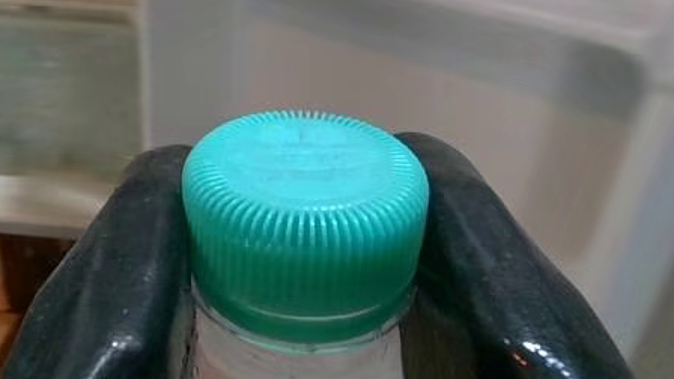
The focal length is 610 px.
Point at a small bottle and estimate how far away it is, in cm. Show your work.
Location: (306, 205)
Edge pixels: (198, 300), (410, 298)
Span in pixels = √((410 - 198)² + (300 - 298)²) = 212 px
Real span ≈ 2.5 cm
Depth = focal length × real span / span in pixels = 610 × 2.5 / 212 = 7.2 cm
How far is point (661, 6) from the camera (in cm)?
26.9
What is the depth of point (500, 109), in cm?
33.6
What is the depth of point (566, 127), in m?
0.313
